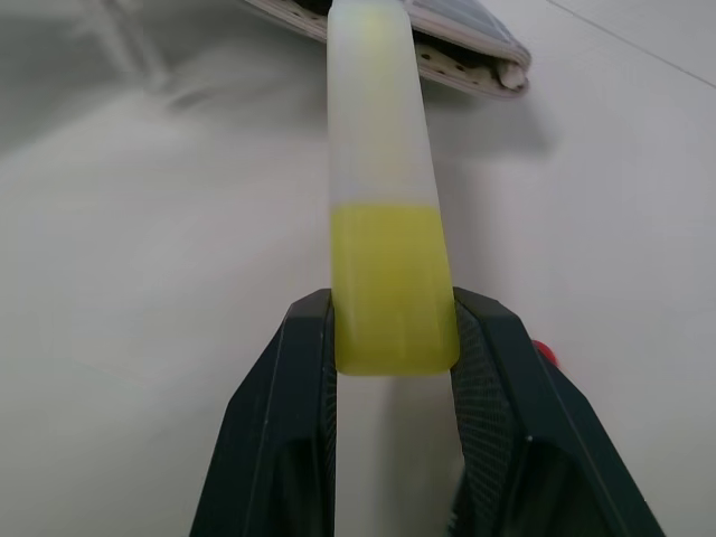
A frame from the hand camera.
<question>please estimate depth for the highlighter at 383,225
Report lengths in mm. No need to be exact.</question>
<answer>Around 92 mm</answer>
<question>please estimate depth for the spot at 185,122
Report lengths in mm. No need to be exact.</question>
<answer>Around 182 mm</answer>
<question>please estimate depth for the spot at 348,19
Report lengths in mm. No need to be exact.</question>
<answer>Around 123 mm</answer>
